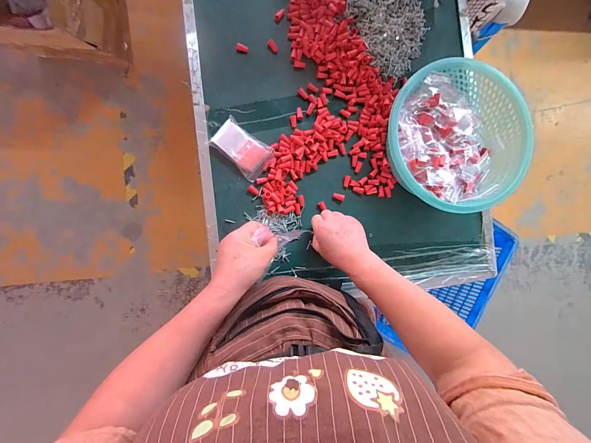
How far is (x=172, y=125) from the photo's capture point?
125.0 cm

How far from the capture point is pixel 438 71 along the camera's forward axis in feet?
1.666

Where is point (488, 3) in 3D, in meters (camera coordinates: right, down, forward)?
(0.517, -0.586, 0.747)

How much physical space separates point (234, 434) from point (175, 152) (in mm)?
1279

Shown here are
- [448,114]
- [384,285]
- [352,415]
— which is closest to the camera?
[352,415]

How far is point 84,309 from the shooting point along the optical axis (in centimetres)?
117.7

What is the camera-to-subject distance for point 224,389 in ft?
0.717

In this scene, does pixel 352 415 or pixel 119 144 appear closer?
pixel 352 415

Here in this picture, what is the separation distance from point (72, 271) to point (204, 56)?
1.115m

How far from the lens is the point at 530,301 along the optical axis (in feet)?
4.913

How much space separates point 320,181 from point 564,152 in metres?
1.709

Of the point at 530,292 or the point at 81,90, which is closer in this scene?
the point at 81,90

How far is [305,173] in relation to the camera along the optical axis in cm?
55.9

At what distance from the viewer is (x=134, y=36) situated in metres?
1.187

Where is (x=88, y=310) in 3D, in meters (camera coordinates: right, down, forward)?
(-0.878, 0.379, 1.180)

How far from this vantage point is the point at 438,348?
0.342 meters

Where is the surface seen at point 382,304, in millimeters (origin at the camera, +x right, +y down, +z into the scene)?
(128, 122, 410)

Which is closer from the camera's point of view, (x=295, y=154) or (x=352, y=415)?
(x=352, y=415)

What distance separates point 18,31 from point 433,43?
47.29 inches

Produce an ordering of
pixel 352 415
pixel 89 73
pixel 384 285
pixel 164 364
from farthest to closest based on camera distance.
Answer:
pixel 89 73 → pixel 384 285 → pixel 164 364 → pixel 352 415

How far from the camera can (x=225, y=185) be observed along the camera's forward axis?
53.9 centimetres

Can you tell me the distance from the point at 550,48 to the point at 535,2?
44.0cm

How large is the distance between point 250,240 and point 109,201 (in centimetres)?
109.1
